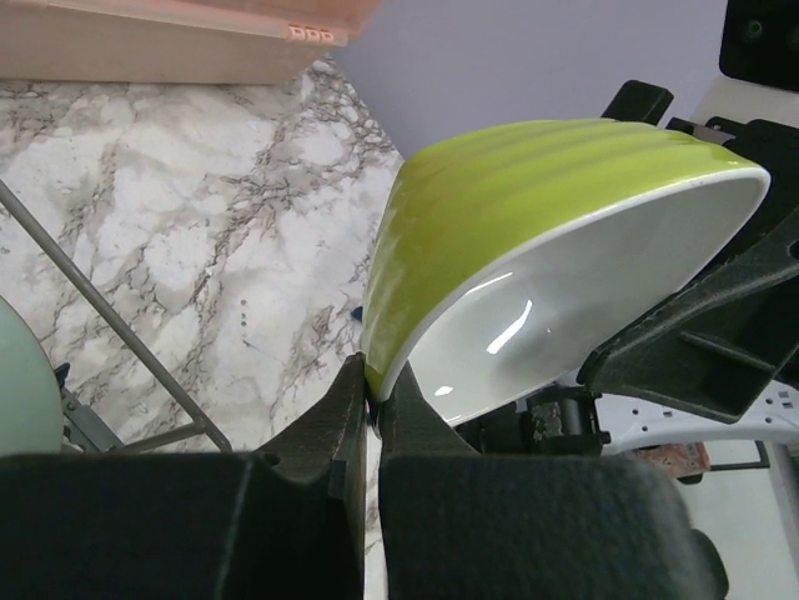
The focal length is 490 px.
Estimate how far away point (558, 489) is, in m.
0.033
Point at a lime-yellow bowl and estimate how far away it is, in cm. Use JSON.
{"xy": [533, 236], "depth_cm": 8.6}
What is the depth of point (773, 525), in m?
2.133
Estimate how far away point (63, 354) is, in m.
0.296
